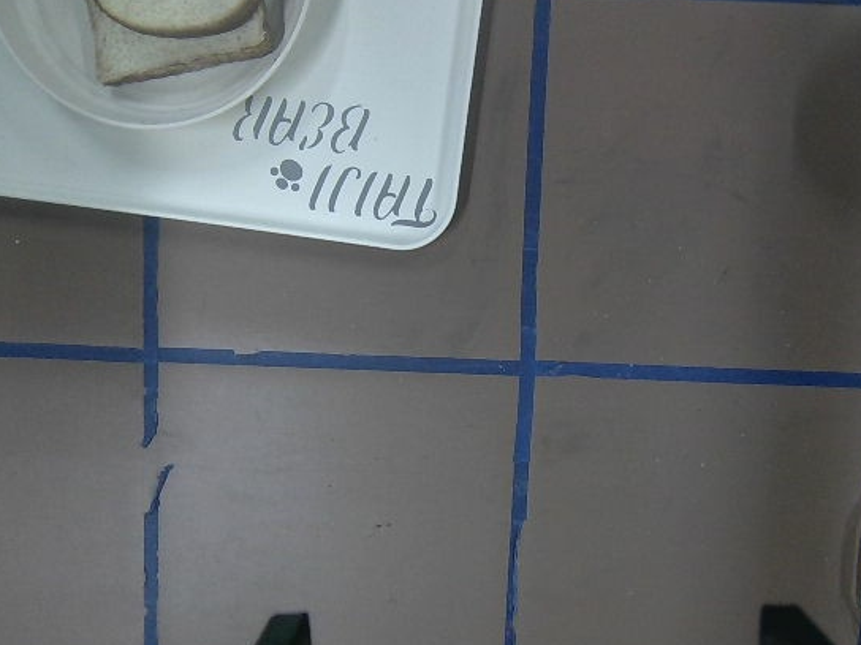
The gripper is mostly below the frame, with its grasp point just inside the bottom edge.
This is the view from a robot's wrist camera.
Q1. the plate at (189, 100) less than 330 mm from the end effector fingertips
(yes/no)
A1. no

